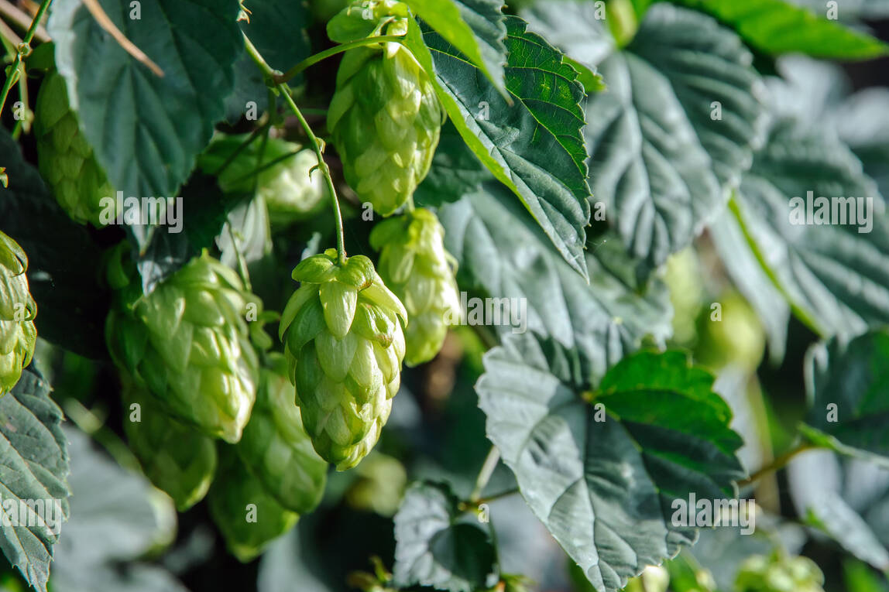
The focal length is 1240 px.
### Does the camera see the hop cone seen at (382, 107) at a greater distance than the green leaf seen at (609, 449)? Answer yes or no.
no

### Range to the green stem seen at (312, 140)? Measure in cm. A rough figure will do. Don't use digits.
twenty-three centimetres

### Depth-wise, the surface at (173, 362) or the surface at (633, 338): which comes first?
the surface at (173, 362)

### What distance is the surface at (78, 167) from the camera at? Measure in cm. A rough figure will do. Don't use digits.
twenty-three centimetres

### Camera distance of the surface at (688, 115)? Measure in cm. A rough figure will do. Don't use digits.
thirty-three centimetres

